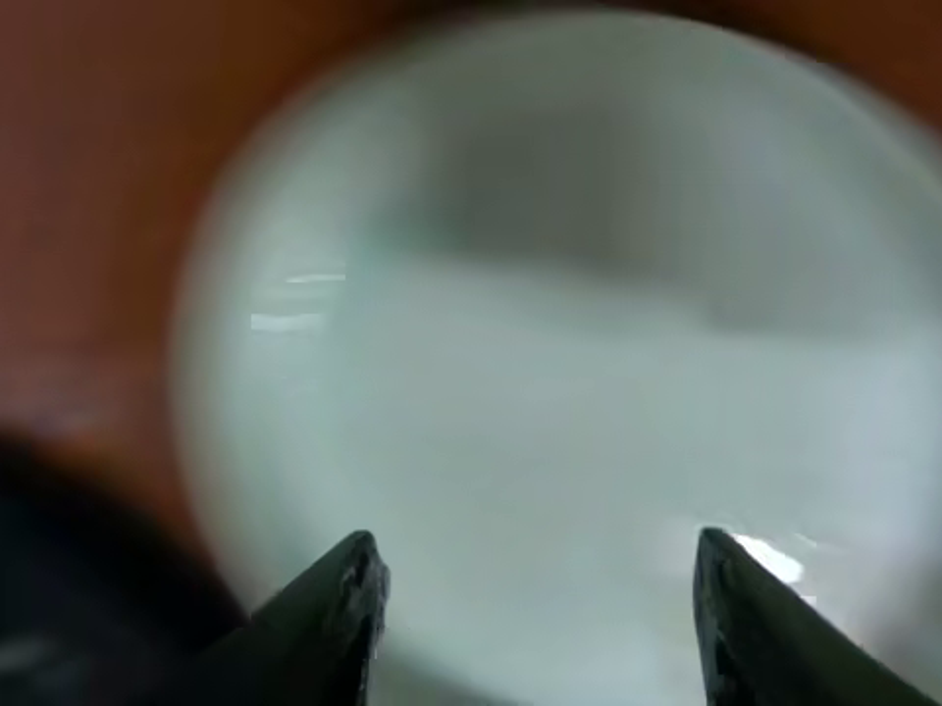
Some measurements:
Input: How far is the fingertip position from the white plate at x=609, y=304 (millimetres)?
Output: 72 mm
